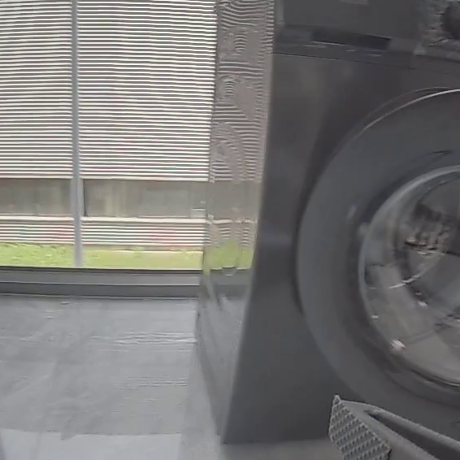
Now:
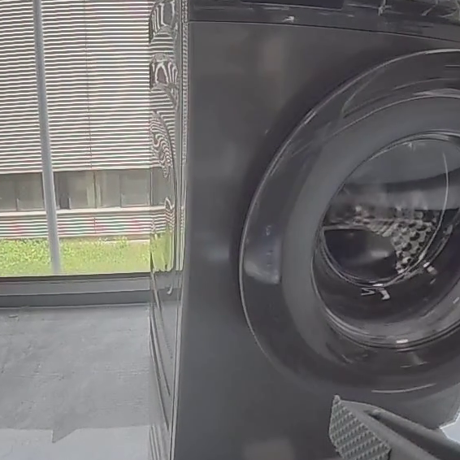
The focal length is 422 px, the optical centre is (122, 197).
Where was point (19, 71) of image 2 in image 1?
[85, 80]
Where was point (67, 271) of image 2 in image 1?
[121, 265]
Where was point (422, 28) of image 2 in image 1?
[448, 68]
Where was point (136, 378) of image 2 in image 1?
[181, 361]
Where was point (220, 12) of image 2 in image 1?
[295, 48]
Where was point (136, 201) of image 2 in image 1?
[183, 203]
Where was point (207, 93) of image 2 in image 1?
[282, 111]
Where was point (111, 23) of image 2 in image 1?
[171, 42]
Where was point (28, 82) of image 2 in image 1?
[93, 90]
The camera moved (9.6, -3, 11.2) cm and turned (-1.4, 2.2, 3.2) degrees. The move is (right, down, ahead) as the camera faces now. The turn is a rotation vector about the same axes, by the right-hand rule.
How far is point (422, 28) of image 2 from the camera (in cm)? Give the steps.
Same point in image 1: (448, 68)
Lens distortion: too large to triangulate
Estimated depth ≈ 39.8 cm
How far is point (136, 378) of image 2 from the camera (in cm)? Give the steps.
Same point in image 1: (181, 361)
Lens distortion: too large to triangulate
Estimated depth ≈ 89.7 cm
